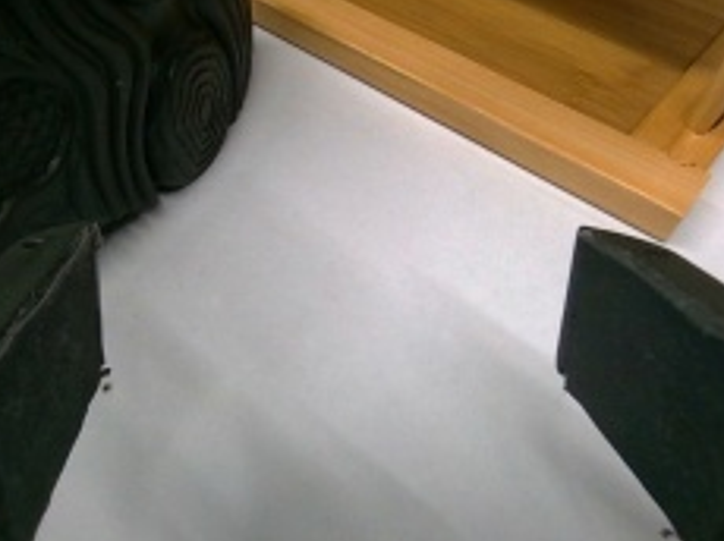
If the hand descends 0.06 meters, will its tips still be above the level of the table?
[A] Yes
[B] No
[B] No
